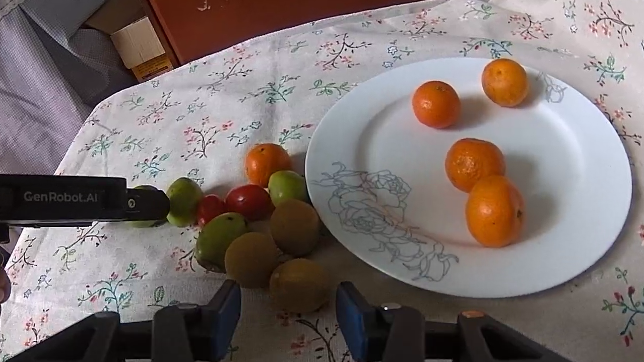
To put the orange located at [494, 209] on the opposite side of the kiwi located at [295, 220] in the camera's view, should it be moved right or left? Answer: left
Reading this photo left to right like a line of text, which comes first, the green fruit located at [225, 227] or the orange located at [494, 209]? Answer: the green fruit
